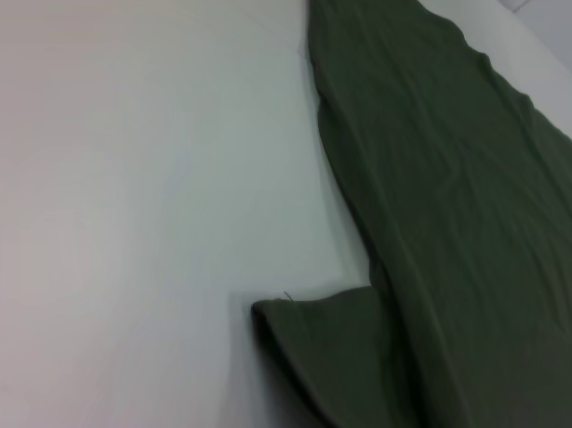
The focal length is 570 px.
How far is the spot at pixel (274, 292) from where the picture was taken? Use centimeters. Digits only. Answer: 23.7
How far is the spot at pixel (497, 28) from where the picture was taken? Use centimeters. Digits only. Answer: 79.6
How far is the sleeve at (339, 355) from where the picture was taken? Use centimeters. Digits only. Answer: 24.2
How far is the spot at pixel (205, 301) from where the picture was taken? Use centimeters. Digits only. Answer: 20.9
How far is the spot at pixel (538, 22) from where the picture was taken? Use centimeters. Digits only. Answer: 94.5
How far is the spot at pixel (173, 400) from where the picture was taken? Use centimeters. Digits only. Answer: 18.0
